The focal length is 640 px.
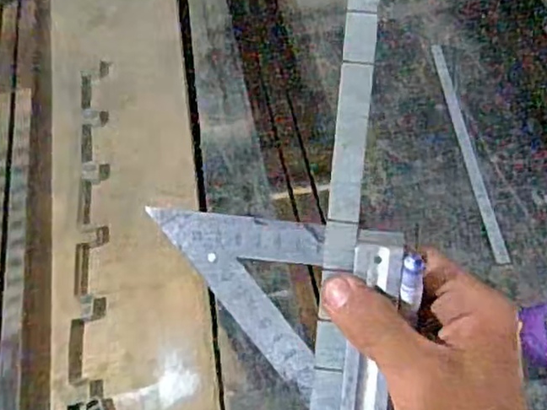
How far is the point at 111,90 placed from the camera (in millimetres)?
998

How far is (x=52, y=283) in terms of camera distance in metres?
0.823

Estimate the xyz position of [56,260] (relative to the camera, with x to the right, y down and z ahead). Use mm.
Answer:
(-268, 69, 840)

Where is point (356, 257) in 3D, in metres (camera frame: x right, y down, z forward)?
(0.040, 0.025, 0.306)

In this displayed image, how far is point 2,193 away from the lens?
0.893 meters

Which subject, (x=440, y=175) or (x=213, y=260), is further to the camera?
(x=440, y=175)

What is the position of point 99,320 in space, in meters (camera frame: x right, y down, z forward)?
(-0.203, 0.137, 0.791)

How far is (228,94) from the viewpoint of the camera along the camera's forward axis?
967 millimetres

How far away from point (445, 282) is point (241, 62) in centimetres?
75.5

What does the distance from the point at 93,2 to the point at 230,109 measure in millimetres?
361

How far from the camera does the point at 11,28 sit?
1094mm

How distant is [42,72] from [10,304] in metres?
0.394

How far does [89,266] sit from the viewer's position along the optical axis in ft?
2.731

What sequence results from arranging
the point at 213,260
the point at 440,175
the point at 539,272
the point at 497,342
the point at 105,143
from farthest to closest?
the point at 105,143 > the point at 440,175 > the point at 539,272 > the point at 213,260 > the point at 497,342

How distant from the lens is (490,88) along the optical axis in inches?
35.34

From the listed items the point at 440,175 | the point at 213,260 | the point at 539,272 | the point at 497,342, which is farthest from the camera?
the point at 440,175

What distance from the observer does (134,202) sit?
884 millimetres

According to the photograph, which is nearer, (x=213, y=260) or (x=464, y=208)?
(x=213, y=260)

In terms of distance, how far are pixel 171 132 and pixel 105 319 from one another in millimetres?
287

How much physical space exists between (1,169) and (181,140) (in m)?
0.238

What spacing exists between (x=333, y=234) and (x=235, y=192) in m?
0.548

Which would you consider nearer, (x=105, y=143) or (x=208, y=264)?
(x=208, y=264)

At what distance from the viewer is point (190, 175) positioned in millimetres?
895
